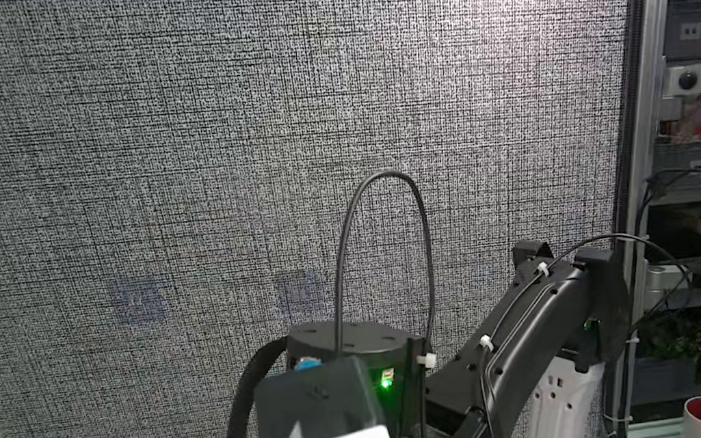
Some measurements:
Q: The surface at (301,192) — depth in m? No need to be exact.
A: 0.68 meters
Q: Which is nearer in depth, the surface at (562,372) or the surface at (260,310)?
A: the surface at (562,372)
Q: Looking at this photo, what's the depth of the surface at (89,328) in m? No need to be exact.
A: 0.72 meters
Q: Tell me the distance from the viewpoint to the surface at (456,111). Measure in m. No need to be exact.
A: 0.66 meters
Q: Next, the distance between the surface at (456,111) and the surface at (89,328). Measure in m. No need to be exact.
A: 0.61 meters
